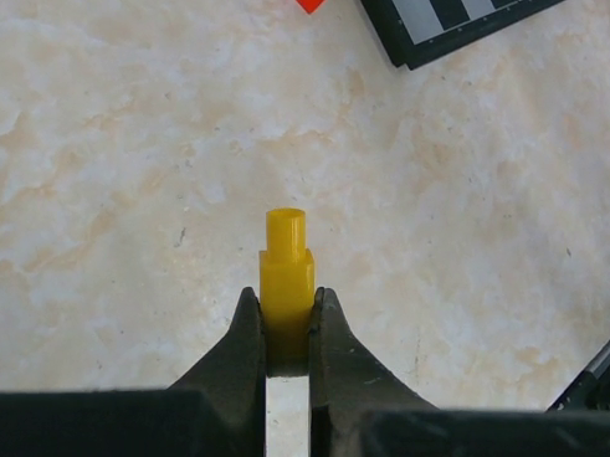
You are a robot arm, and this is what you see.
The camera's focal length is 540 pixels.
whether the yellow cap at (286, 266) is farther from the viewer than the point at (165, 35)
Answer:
no
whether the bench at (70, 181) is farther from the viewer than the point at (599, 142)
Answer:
no
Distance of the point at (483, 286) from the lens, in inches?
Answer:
about 15.5 inches
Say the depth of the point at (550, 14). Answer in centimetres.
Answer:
about 51.2 centimetres
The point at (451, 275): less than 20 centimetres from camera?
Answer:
no
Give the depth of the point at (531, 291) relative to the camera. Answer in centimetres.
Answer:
about 41.8 centimetres
